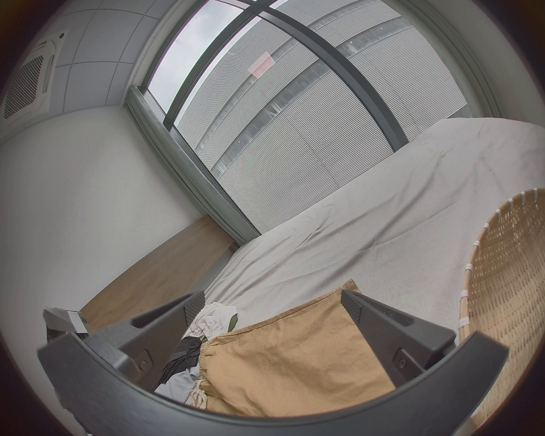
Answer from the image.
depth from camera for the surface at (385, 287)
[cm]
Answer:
The surface at (385, 287) sits about 21.4 centimeters away.
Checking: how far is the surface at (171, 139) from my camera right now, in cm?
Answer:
The depth is 115.2 centimeters.
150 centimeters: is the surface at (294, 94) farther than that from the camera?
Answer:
no
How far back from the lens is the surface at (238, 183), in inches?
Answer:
Somewhere near 51.6 inches.
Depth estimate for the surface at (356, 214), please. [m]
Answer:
The depth is 0.499 meters.
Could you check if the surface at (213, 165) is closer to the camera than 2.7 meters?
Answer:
yes
